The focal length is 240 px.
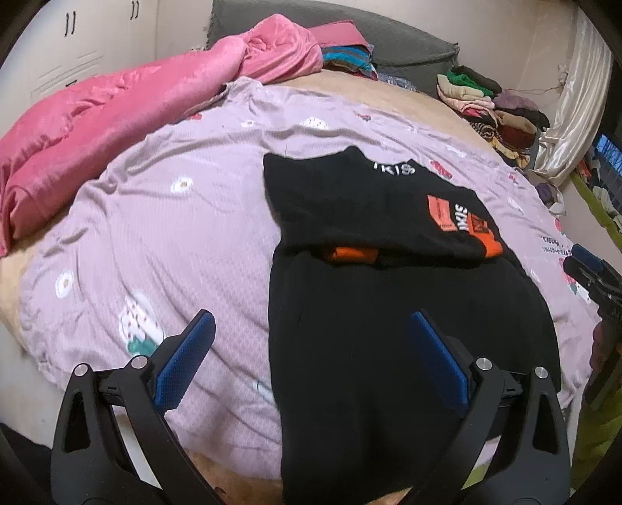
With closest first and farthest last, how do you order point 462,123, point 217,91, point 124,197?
1. point 124,197
2. point 217,91
3. point 462,123

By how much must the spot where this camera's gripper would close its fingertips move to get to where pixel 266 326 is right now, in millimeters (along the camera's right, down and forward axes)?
(-35, 28, 50)

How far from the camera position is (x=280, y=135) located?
37.1cm

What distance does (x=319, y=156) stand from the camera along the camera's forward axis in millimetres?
351

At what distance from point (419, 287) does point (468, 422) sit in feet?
0.66

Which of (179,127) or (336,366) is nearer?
(336,366)

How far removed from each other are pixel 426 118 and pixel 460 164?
1.694ft

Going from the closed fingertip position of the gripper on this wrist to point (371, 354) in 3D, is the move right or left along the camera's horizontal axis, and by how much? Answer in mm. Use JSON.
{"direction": "right", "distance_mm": 49}

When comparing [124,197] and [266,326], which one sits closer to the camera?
[266,326]

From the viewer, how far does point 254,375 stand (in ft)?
0.49

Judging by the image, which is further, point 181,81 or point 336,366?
point 181,81

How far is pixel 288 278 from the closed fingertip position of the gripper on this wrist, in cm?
7.2

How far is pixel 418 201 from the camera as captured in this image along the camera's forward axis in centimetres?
32.6

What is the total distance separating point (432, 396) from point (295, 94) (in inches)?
30.34

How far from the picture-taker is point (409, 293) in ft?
0.73

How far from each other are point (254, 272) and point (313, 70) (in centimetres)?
132.6

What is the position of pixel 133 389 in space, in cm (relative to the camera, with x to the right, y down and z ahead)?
(-5.6, 4.5, 5.0)

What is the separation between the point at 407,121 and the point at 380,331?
70.1 centimetres

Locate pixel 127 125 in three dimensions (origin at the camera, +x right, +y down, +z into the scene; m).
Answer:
(-0.322, -0.214, 0.287)

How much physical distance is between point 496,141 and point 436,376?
2.01m

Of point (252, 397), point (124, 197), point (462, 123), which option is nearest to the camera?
point (252, 397)

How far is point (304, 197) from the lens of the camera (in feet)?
0.90

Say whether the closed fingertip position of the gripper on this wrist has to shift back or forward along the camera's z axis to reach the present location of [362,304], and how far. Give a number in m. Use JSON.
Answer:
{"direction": "forward", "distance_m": 0.071}

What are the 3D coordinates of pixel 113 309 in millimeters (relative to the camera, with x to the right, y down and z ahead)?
(-176, 56, 155)

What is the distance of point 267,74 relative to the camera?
0.74 m

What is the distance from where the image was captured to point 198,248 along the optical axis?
0.22m

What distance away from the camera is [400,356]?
17.6 centimetres
